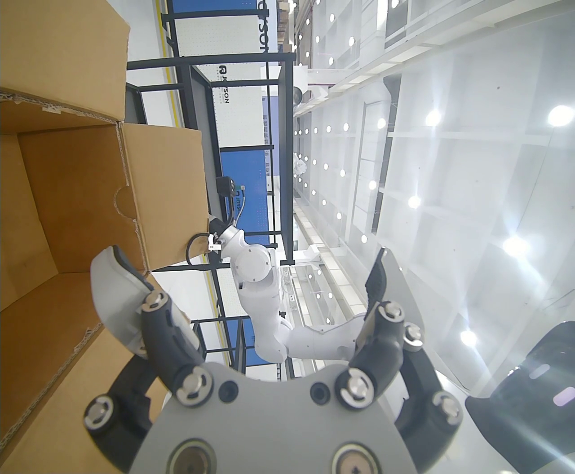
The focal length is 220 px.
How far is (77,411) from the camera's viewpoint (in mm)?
177

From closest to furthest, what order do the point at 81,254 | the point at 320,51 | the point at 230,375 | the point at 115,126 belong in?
the point at 230,375, the point at 115,126, the point at 81,254, the point at 320,51

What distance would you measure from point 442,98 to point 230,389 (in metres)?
4.83

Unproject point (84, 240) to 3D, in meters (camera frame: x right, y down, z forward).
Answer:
(-0.300, -0.001, 0.326)

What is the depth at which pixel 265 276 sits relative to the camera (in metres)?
0.46

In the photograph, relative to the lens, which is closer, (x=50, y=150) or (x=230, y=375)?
(x=230, y=375)

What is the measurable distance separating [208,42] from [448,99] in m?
3.60

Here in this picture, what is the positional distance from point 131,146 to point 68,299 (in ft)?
0.75

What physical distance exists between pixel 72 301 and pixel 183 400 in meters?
0.34

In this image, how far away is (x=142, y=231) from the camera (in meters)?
0.34

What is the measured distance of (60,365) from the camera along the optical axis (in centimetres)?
18.5

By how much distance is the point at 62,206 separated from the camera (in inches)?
12.06

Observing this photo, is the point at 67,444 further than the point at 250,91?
No

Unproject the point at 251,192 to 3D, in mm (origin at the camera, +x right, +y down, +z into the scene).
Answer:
(-331, -689, 3043)

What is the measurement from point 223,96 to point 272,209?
1.57 m

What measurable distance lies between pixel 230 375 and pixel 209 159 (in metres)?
1.00

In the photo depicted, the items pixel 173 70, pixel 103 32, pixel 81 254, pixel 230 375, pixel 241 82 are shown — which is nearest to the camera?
pixel 230 375

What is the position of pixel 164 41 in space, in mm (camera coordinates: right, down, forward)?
(-1199, -2162, 2177)

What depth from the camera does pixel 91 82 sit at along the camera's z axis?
20.9 cm

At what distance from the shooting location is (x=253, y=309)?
0.51 meters

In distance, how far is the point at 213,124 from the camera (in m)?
1.02

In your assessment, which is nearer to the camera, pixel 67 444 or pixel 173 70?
pixel 67 444

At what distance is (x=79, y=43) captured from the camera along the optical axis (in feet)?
0.58
